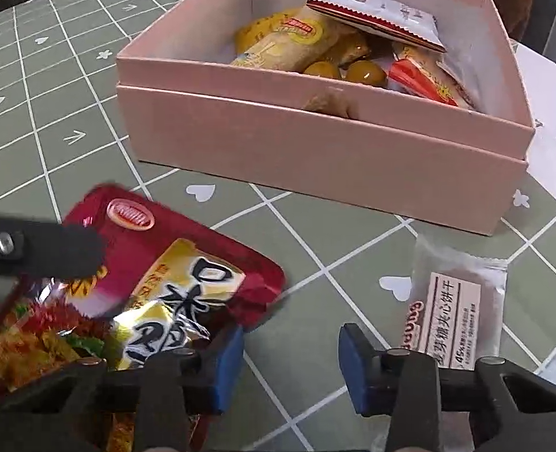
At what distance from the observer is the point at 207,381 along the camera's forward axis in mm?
86

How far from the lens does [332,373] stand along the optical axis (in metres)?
0.160

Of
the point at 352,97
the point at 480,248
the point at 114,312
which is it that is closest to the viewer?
the point at 114,312

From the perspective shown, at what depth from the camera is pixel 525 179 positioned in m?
0.228

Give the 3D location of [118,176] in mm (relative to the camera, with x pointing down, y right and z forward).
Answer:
(-28, -90, 230)

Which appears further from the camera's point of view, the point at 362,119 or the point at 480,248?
the point at 480,248

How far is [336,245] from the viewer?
199mm

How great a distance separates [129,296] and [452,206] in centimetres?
14.9

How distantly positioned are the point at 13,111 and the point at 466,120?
0.307m

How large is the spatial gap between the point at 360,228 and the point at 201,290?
8.8 cm

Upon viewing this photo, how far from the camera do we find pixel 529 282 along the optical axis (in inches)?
7.25

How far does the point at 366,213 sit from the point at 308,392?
0.095 metres

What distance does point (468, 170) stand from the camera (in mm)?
176

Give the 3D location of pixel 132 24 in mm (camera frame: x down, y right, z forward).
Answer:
(-192, -139, 362)

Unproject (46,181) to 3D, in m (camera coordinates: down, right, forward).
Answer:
(-0.027, -0.138, 0.230)

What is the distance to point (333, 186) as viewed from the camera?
20.8 cm

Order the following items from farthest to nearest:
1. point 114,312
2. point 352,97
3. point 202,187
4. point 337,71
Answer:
point 337,71
point 202,187
point 352,97
point 114,312

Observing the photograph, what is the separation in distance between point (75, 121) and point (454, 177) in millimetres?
237

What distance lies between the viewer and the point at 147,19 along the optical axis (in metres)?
0.366

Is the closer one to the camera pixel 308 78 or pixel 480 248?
pixel 308 78

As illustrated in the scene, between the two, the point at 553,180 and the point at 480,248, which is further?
the point at 553,180

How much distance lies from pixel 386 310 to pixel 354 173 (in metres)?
0.065

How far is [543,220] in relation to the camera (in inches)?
8.21
